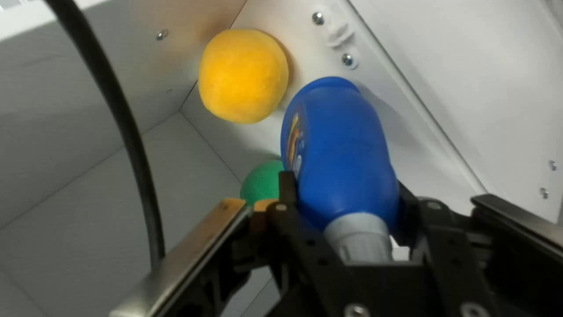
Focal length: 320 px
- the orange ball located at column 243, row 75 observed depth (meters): 0.22
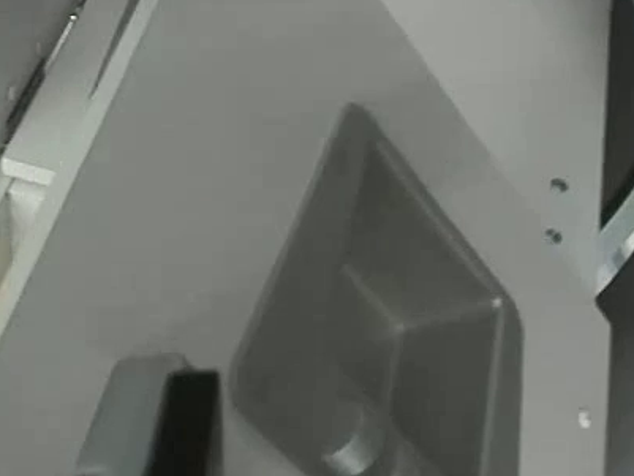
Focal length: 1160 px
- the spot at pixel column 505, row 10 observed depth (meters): 0.60
